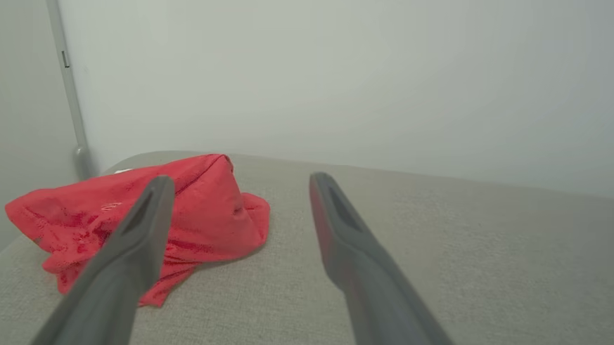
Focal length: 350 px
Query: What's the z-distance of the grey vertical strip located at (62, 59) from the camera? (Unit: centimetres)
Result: 66.9 cm
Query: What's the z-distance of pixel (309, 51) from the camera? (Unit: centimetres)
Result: 65.0 cm
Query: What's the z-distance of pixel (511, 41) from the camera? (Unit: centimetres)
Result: 62.0 cm
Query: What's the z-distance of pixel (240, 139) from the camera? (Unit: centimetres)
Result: 74.2 cm
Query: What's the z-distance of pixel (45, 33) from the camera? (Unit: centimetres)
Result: 61.5 cm
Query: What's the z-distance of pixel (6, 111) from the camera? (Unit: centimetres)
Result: 55.5 cm
